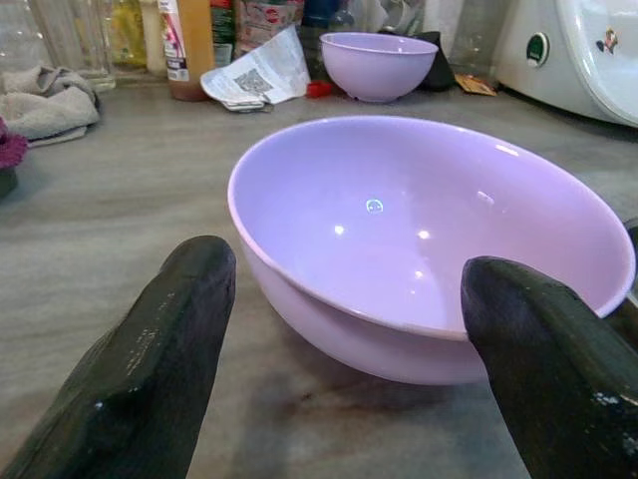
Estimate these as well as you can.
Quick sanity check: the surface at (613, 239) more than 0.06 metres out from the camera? Yep
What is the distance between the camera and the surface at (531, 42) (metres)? 0.494
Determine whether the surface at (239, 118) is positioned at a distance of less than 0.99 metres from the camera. Yep
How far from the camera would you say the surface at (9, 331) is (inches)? 6.4
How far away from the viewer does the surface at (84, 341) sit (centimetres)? 16.0
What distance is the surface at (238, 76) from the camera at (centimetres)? 45.7
